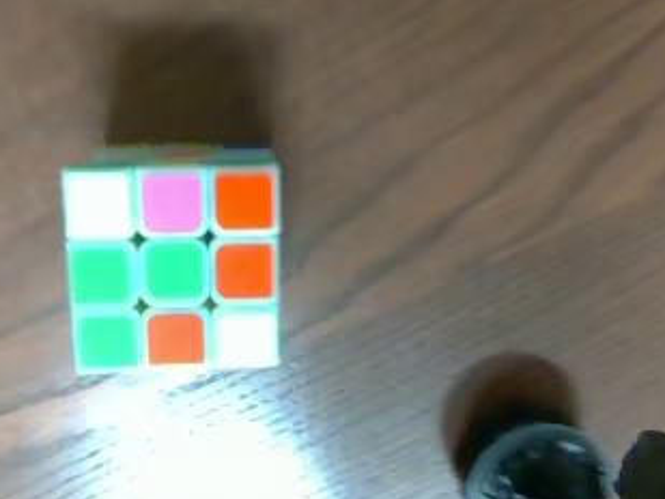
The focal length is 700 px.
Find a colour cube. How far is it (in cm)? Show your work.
Pixel: (171, 211)
Edges: (67, 262), (276, 256)
Size in pixels = sqrt((276 - 67)**2 + (262 - 256)**2) = 209 px
Physical size ~ 5.4 cm
Depth = focal length * physical size / size in pixels = 700 * 5.4 / 209 = 18.1 cm
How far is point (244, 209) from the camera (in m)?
0.181
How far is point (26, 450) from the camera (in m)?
0.253
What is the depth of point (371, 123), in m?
0.235
